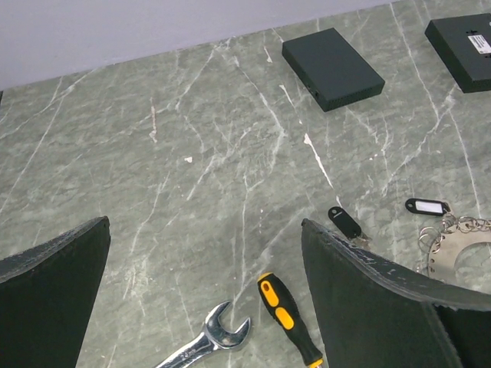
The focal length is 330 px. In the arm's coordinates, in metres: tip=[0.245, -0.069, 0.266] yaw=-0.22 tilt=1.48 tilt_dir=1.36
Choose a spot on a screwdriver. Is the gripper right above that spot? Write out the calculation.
Screwdriver: at (278, 300)
Going straight down, the gripper lands at: (232, 331)
Offset right in the image ≈ 0.051 m
Offset up in the image ≈ 0.026 m
Image right, in the arm's axes = (cos(yaw), sin(yaw)) = (cos(-0.22), sin(-0.22)) = (0.976, -0.218)
Image up, in the arm's axes = (-sin(yaw), cos(yaw)) = (0.218, 0.976)
Move = offset right × image right + offset up × image up = 0.051 × (0.976, -0.218) + 0.026 × (0.218, 0.976) = (0.055, 0.014) m
Target = tip + move = (0.245, -0.069) + (0.055, 0.014) = (0.300, -0.055) m
Length of the move = √(0.055² + 0.014²) = 0.057 m
Lined up (within 0.02 m)? 0.057 ≥ 0.02, so no
